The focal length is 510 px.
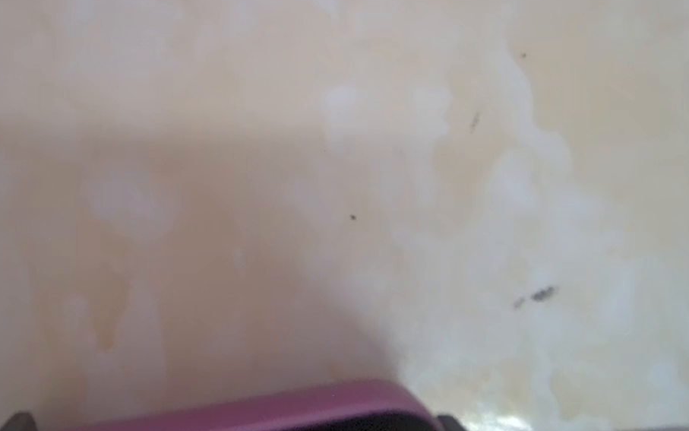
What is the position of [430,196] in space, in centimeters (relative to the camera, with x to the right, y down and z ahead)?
(1.6, -0.4, 10.9)

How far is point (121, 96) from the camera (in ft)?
0.290

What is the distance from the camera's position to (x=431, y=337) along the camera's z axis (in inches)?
4.44

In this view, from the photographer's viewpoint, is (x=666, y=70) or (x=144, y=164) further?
(x=666, y=70)

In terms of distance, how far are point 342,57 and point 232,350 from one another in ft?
0.190

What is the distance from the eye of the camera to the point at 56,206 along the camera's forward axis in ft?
0.287

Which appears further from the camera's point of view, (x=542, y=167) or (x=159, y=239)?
(x=542, y=167)

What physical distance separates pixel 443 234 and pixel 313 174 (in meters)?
0.029

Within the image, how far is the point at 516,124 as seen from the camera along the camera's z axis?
0.113 metres

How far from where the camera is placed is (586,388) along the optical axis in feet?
0.407

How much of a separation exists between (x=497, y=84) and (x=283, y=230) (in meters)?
0.051

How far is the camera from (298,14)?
0.097 metres

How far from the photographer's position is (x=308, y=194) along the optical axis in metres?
0.102

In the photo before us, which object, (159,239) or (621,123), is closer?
(159,239)

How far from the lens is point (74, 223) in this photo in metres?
0.089

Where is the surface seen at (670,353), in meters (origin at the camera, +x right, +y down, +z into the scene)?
(0.065, 0.025, 0.129)

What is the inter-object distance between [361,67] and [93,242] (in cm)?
6.1

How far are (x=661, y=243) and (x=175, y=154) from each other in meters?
0.102

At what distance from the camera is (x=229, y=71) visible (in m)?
0.094

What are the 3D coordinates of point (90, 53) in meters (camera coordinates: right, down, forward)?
(-0.047, -0.028, 0.086)
